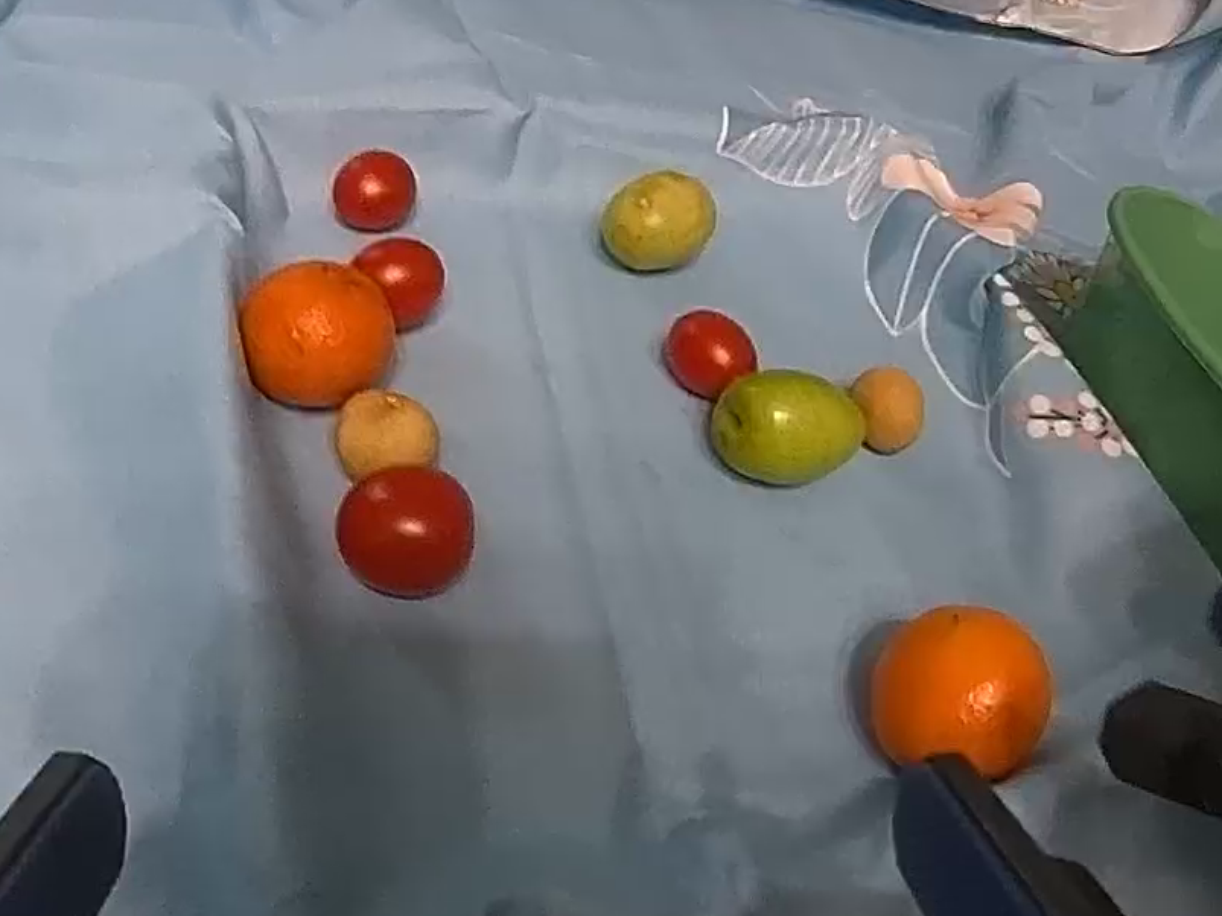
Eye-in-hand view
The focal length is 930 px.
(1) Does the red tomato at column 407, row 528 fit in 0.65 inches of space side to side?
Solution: No.
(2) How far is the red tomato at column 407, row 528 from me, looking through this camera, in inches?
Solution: 8.0
